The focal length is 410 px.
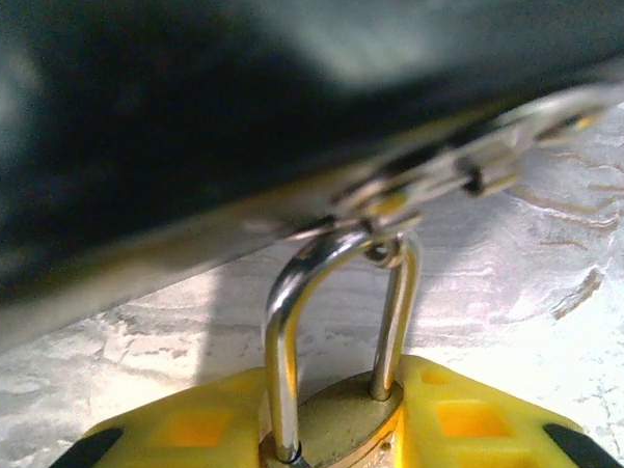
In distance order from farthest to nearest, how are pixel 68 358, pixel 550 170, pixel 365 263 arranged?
pixel 550 170 → pixel 365 263 → pixel 68 358

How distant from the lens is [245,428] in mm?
65

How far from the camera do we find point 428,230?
0.113 metres

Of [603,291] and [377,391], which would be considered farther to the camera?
[603,291]

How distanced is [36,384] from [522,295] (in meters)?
0.124

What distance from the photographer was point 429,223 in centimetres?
11.4

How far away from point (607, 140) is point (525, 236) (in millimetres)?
52

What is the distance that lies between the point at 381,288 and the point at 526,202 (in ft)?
0.185

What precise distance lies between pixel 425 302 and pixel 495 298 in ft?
0.076

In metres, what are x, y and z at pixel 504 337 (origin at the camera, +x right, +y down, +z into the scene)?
(0.055, 0.030, 0.115)

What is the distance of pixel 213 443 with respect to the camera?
7.0 centimetres

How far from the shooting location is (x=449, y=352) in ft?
0.359

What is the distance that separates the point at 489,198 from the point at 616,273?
52mm

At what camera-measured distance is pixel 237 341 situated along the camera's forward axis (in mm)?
96

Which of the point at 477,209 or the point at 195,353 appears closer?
the point at 195,353

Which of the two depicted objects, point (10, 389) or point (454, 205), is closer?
point (10, 389)

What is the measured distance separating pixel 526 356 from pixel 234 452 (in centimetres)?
9.3

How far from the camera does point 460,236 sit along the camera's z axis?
0.116 meters

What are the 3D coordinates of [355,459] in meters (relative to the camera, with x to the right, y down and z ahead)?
(0.008, 0.042, 0.075)

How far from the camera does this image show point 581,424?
117 millimetres

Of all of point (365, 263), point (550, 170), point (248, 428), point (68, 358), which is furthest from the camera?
point (550, 170)

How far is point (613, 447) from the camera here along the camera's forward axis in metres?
0.119

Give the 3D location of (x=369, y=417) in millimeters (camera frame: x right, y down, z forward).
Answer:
(11, 35, 77)
